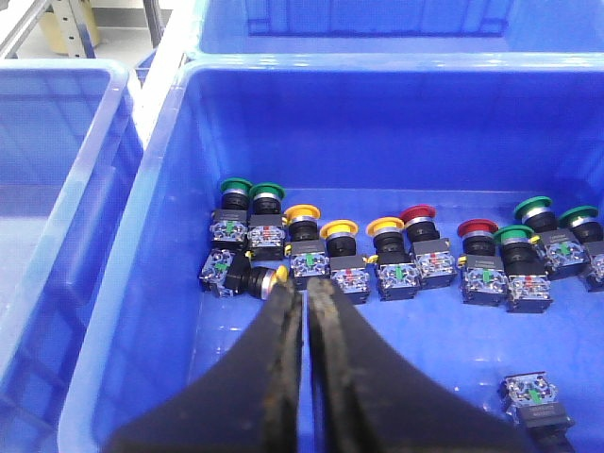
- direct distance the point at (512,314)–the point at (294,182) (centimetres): 25.2
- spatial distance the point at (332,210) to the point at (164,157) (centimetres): 21.4
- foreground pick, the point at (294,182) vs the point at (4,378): point at (4,378)
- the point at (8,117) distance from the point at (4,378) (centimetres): 30.1
